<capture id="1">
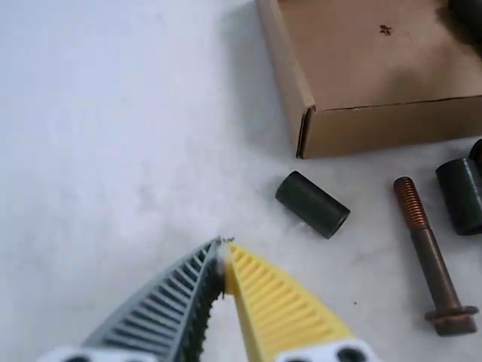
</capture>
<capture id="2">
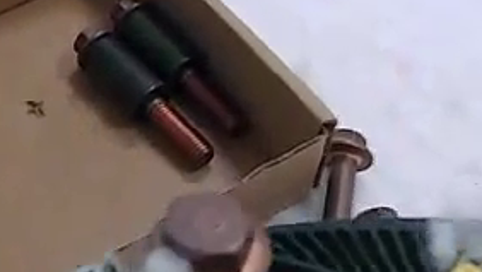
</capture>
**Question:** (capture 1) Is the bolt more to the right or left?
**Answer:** Right

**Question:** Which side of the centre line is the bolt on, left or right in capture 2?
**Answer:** Left

